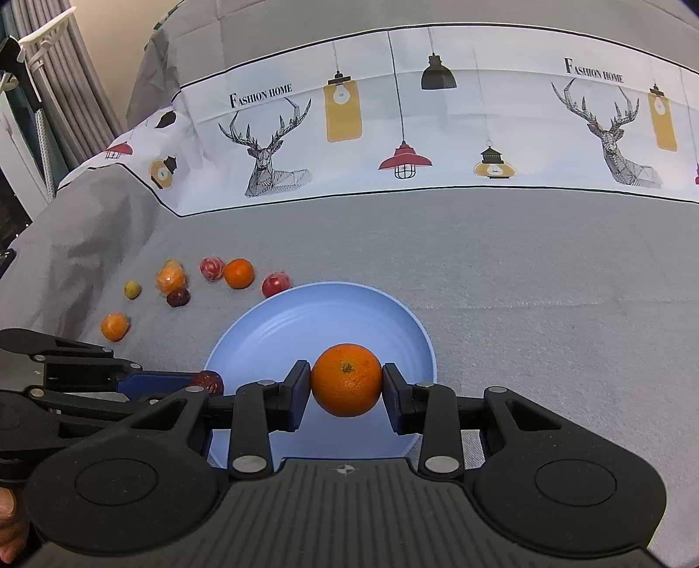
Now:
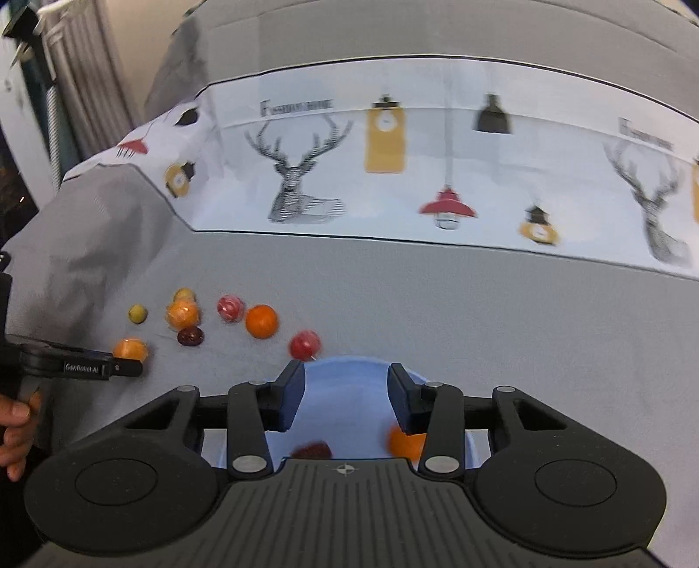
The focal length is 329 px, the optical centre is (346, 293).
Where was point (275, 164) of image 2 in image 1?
[248, 148]
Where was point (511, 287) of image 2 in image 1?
[467, 216]
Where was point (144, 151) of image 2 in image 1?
[129, 152]
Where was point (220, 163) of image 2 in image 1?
[199, 155]
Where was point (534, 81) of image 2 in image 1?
[472, 37]
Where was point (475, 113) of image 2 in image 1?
[419, 74]
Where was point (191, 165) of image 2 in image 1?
[173, 159]
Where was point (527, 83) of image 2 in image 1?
[465, 40]
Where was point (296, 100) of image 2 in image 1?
[260, 89]
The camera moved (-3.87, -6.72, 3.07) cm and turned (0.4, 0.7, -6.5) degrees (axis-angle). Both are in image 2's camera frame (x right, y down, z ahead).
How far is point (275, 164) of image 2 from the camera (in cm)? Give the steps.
Match in image 1: (248, 148)
Lens distortion: too large to triangulate
Depth by eye ≈ 53.7 cm
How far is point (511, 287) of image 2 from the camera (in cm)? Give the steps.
Match in image 1: (467, 216)
Lens distortion: too large to triangulate
Depth by eye ≈ 34.9 cm
